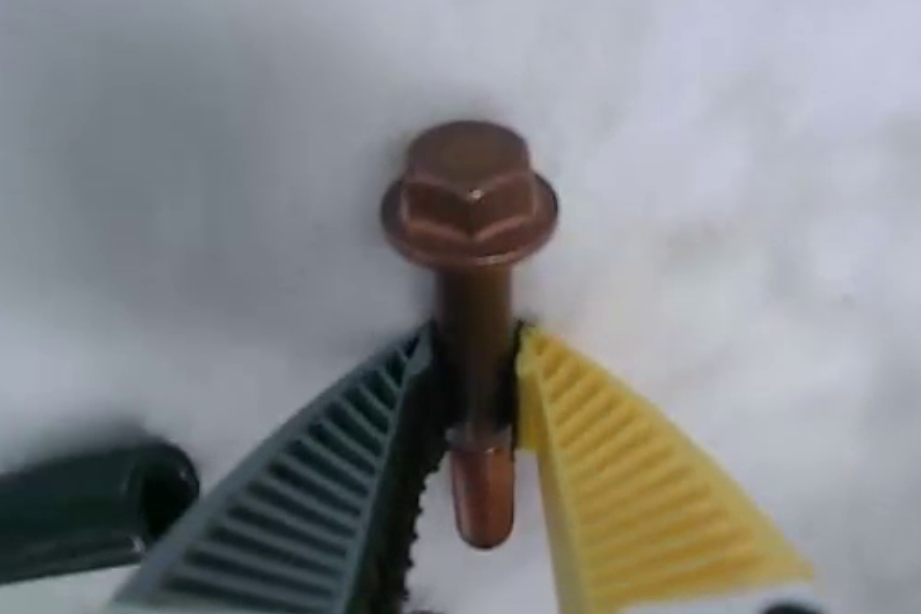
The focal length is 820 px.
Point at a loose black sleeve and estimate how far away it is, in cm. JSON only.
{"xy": [66, 510], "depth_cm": 12.6}
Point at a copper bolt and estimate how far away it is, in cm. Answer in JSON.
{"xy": [468, 220], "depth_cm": 9.7}
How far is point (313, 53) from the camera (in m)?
0.103
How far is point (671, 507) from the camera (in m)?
0.093
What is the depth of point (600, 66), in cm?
10.2
